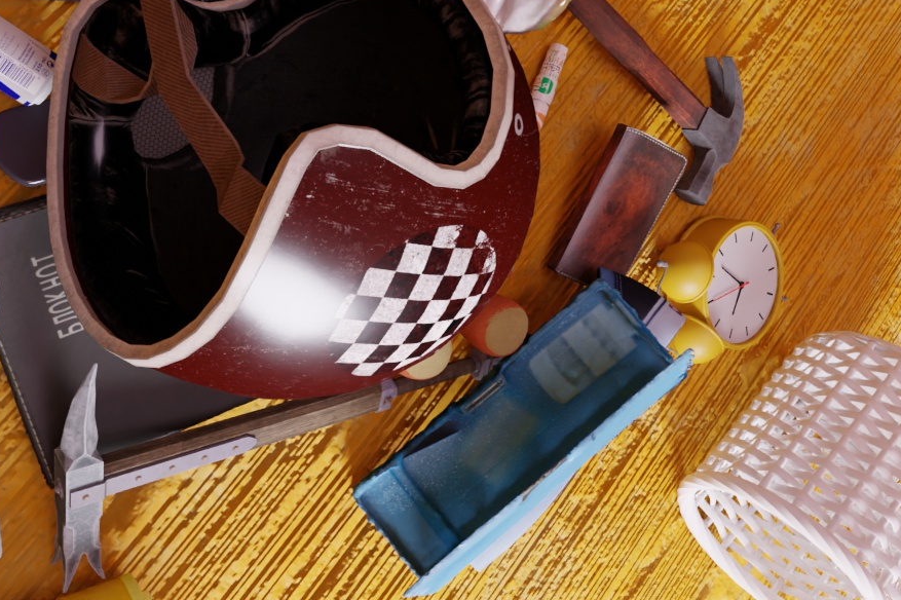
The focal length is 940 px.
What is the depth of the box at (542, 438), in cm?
60.7
